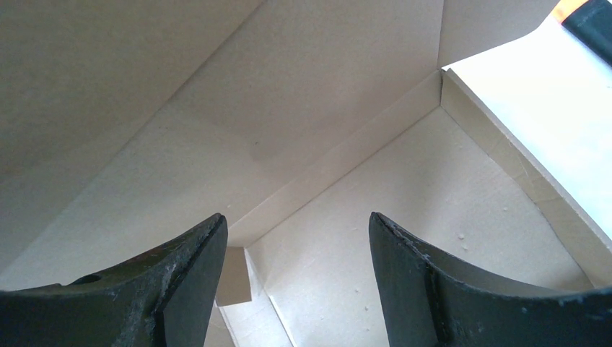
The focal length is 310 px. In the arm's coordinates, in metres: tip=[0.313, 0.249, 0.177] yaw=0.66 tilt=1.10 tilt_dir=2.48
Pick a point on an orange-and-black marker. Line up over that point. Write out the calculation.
Orange-and-black marker: at (583, 16)
Where the gripper would land: (375, 225)
Error right in the image: about 0.164 m
Error up in the image: about 0.148 m
Image right, in the arm's axes = (cos(yaw), sin(yaw)) = (cos(0.66), sin(0.66)) = (0.790, 0.613)
Image up, in the arm's axes = (-sin(yaw), cos(yaw)) = (-0.613, 0.790)
Move = error right * image right + error up * image up = 0.164 * (0.790, 0.613) + 0.148 * (-0.613, 0.790) = (0.039, 0.217) m
New position = tip + move = (0.313, 0.249) + (0.039, 0.217) = (0.352, 0.466) m
Length of the move = sqrt(0.039^2 + 0.217^2) = 0.220 m
Lined up already (within 0.02 m)? 0.220 >= 0.02, so no
